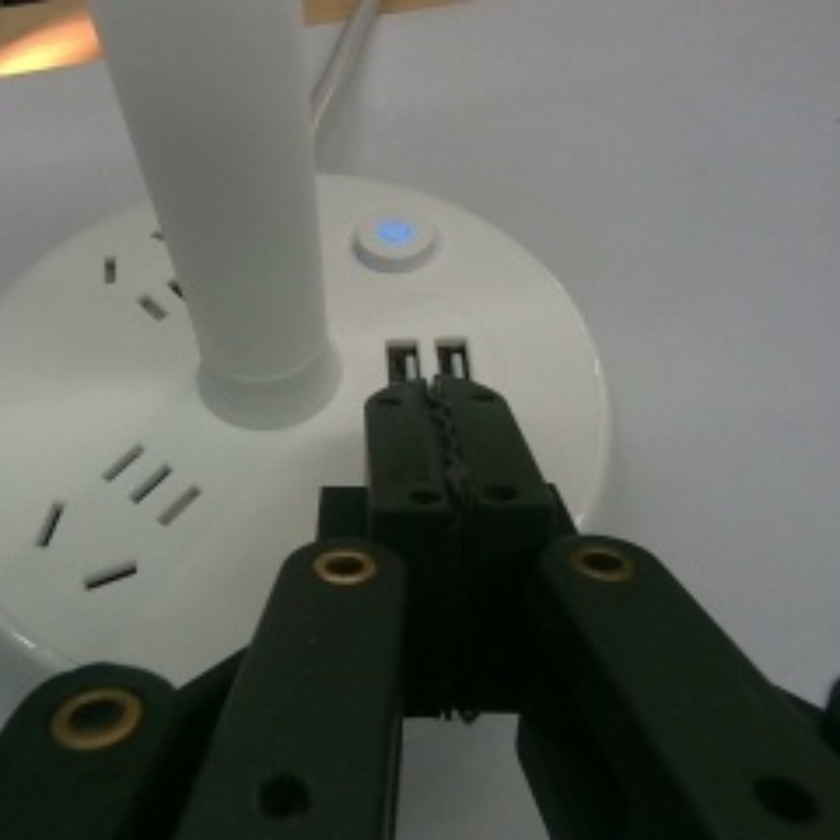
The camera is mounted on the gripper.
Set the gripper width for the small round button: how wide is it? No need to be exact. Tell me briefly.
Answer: 16 millimeters wide.
